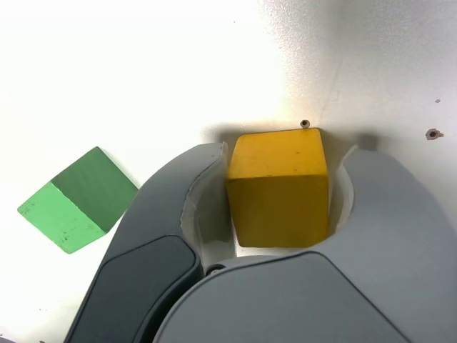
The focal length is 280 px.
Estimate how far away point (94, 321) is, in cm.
5.8
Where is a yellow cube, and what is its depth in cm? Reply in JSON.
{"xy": [278, 176], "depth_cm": 10.8}
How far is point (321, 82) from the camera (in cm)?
12.5
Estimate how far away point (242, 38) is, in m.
0.122
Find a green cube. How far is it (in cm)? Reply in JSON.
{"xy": [78, 206], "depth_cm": 14.5}
